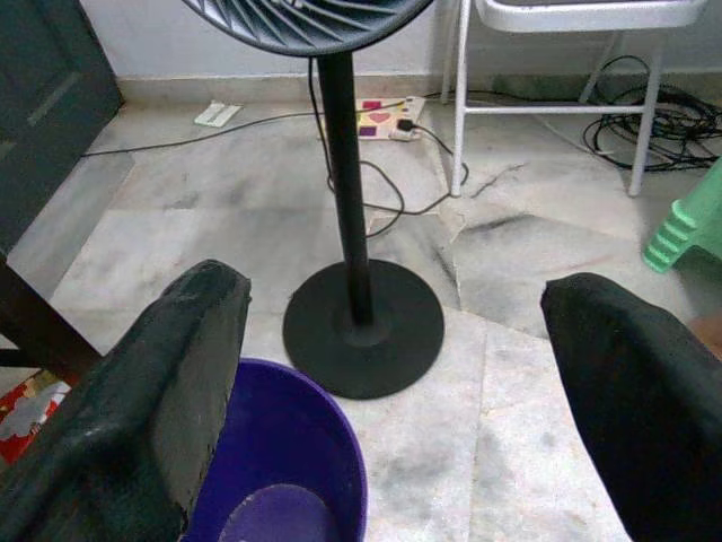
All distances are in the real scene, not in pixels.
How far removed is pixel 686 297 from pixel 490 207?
401 mm

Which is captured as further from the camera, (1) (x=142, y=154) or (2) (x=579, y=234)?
(1) (x=142, y=154)

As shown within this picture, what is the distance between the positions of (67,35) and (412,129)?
35.58 inches

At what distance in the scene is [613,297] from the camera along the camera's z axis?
8.1cm

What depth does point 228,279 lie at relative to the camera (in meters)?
0.089

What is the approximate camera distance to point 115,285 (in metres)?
0.931

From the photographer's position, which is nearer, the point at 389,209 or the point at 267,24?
the point at 267,24

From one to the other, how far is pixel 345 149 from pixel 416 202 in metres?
0.503

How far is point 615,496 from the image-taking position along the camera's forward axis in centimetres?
7.6

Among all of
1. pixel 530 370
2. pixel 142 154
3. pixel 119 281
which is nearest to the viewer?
pixel 530 370

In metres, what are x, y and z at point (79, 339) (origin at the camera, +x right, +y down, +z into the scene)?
(-0.330, 0.082, 0.538)

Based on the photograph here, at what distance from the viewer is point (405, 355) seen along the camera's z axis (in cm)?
77.7

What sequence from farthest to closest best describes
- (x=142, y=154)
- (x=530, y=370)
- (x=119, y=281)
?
1. (x=142, y=154)
2. (x=119, y=281)
3. (x=530, y=370)

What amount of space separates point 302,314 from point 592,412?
770 mm

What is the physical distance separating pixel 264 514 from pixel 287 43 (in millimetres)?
594

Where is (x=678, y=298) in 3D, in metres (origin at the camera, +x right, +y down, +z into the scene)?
(0.577, 0.053, 0.830)

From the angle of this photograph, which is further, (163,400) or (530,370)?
(530,370)

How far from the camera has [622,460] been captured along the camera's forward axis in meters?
0.073

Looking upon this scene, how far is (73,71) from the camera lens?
117.8 centimetres

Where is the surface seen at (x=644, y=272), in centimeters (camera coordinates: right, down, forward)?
(54.1, 0.7, 87.1)

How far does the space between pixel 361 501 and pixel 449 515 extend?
0.318m

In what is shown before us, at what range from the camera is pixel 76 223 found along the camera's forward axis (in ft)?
3.454

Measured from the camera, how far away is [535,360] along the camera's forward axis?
2.543 feet
